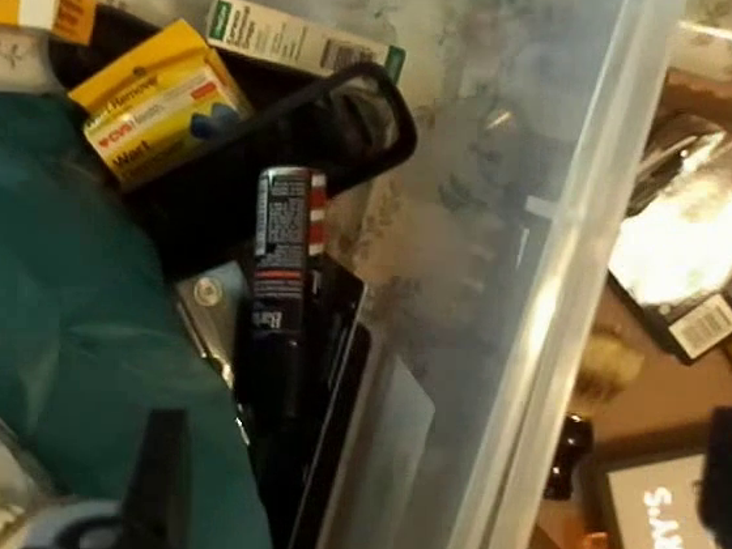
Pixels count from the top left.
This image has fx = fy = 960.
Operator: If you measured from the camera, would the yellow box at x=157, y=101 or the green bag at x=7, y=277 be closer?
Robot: The green bag
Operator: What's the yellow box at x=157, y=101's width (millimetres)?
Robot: 60 mm
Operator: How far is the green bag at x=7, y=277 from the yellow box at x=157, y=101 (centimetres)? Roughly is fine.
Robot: 23 cm
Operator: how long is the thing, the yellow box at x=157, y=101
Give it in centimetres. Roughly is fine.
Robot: 9 cm
